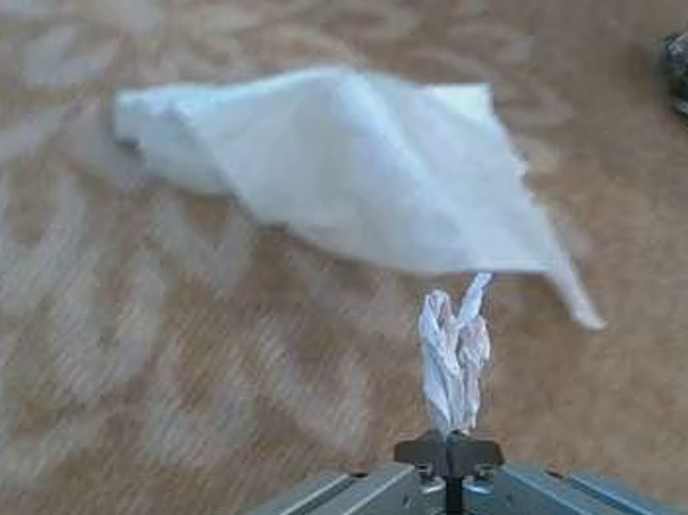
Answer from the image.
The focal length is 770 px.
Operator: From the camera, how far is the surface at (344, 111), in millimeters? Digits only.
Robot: 272
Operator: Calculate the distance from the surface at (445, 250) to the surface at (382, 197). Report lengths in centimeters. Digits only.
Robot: 3.0
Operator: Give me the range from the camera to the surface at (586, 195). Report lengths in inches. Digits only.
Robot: 14.7
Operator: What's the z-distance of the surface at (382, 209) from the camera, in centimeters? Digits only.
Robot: 27.2
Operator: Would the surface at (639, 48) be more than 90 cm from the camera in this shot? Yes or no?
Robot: No
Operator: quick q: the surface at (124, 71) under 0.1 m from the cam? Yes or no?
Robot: No
